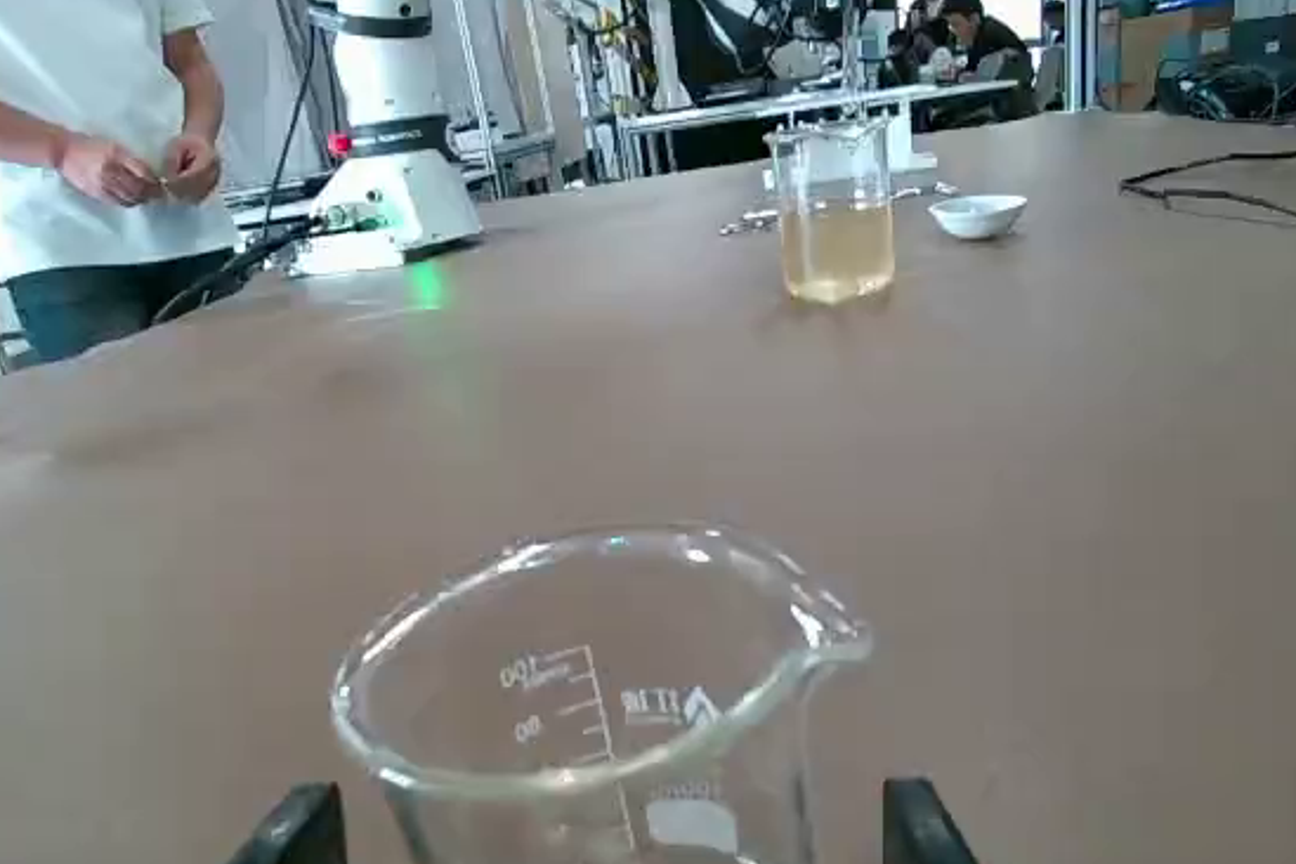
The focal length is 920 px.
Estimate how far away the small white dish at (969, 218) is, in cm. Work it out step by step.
Physical size: about 5.8 cm
Opposite edges: (936, 218), (1018, 218)
Apparent size = 1018 - 936 = 82 px
Depth = focal length * physical size / apparent size = 920 * 5.8 / 82 = 65.1 cm
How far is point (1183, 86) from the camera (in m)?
1.292
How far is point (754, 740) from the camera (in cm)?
17.0
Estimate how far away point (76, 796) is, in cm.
21.2
